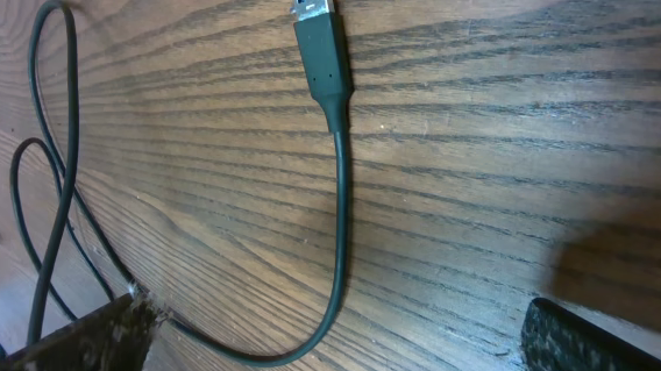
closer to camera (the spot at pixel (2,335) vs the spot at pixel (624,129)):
the spot at pixel (624,129)
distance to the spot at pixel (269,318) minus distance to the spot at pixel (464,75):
8.1 centimeters
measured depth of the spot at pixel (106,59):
21.8 centimeters
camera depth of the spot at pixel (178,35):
17.3 centimeters
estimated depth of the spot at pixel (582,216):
9.2 centimeters
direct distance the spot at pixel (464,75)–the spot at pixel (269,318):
14.0 centimeters
